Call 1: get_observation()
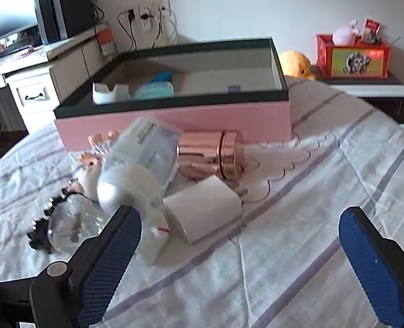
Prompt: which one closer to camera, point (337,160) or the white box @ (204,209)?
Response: The white box @ (204,209).

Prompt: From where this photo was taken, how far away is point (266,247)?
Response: Approximately 19.4cm.

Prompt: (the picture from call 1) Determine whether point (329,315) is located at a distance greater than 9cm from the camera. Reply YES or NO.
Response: YES.

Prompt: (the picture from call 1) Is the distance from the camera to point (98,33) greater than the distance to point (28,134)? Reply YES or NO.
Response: NO.

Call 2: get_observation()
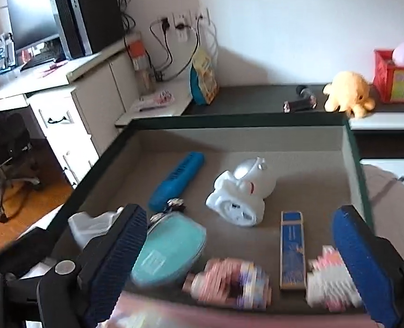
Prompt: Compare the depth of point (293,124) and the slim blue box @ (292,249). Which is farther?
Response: Point (293,124).

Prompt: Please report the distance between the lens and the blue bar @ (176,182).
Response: Approximately 32.0cm.

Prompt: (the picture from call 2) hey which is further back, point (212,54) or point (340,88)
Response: Point (212,54).

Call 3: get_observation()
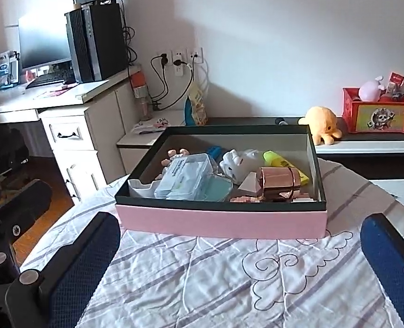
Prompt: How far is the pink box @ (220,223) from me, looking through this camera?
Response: Approximately 35.8cm.

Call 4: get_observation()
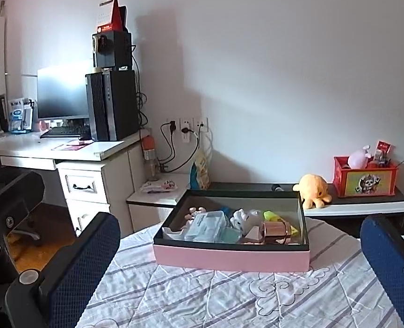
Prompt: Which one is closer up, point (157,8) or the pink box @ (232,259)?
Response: The pink box @ (232,259).

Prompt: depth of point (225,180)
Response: Approximately 171.7cm.

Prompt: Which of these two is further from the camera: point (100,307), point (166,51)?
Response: Point (166,51).

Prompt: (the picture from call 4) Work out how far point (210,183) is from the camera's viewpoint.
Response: Approximately 173.3cm.

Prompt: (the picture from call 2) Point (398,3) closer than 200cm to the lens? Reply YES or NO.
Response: YES.

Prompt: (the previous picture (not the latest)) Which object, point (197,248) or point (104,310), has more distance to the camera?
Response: Point (197,248).

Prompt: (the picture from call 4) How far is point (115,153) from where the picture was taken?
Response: Approximately 142.0cm.

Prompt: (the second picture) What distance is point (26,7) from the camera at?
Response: Approximately 121.7cm.

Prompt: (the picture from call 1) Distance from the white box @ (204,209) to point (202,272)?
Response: Approximately 4.7cm.

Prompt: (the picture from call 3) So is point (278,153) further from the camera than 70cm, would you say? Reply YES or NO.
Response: NO.

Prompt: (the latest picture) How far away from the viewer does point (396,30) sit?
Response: Approximately 120.8cm.

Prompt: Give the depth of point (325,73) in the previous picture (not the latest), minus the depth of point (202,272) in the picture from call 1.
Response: 110.2cm.

